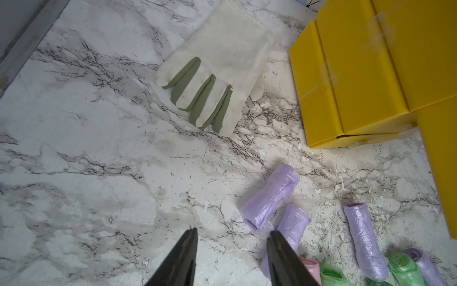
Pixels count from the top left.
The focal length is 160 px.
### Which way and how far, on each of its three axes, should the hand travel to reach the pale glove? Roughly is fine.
15 mm left, 84 mm up and 255 mm forward

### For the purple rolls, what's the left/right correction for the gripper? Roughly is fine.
59 mm right

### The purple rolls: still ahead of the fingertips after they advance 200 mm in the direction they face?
no

